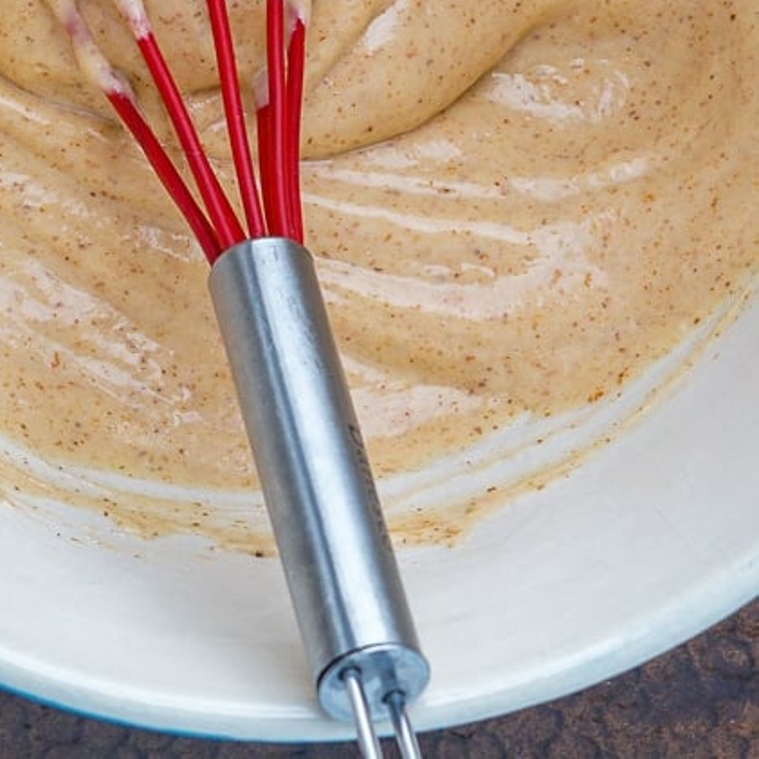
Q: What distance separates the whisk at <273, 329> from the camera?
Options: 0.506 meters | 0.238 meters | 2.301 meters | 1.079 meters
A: 0.506 meters
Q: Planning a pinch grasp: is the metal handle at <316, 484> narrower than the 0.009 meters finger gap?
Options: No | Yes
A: No
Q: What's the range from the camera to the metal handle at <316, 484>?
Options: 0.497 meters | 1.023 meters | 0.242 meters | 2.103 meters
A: 0.497 meters
